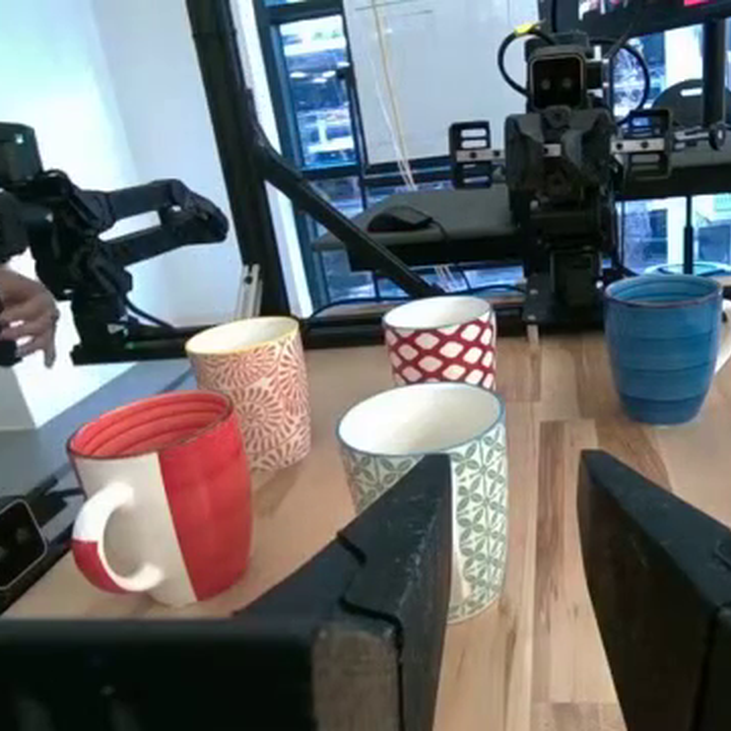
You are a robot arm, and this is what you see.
Input: Looking at this image, which object is closer to the gripper's fingertips: the grey-patterned white mug @ (425, 419) or the red-and-white patterned mug @ (443, 362)?
Output: The grey-patterned white mug.
Input: Left or right: which way does the blue mug @ (673, 346) travel to reach the red-and-white patterned mug @ (443, 362) in this shot?
Output: Left.
Input: Suppose the gripper extends 600 millimeters forward. Do the fingertips end up beyond the point level with the blue mug @ (673, 346)? Write 1 for yes and 0 for no.
Output: 1
